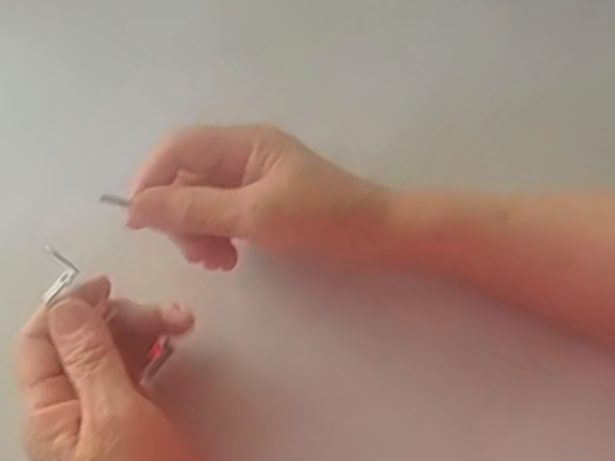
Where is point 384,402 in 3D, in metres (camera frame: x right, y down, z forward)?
(0.048, 0.104, 0.439)

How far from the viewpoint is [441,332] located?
42.7cm

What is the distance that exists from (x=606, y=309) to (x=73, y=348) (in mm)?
279

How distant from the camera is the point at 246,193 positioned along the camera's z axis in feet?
1.182

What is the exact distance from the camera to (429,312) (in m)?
0.425

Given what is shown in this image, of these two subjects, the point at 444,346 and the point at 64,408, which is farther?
the point at 444,346

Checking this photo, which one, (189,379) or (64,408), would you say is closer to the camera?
(64,408)

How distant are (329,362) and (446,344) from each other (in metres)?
0.071

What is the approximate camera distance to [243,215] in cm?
35.9

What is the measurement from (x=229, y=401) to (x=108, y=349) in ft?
0.326

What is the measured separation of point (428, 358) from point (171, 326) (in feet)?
0.503

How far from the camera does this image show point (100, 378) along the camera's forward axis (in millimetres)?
343

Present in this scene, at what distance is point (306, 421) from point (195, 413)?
0.066 metres

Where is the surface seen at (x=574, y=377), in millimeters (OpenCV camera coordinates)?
(155, 85, 407)

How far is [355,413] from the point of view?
43.9cm

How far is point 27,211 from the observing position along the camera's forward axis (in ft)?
1.762

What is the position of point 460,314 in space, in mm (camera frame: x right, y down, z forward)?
(91, 49, 420)

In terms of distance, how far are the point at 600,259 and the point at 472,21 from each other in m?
0.238

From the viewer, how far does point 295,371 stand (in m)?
0.436

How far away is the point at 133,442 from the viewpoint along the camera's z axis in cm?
33.9
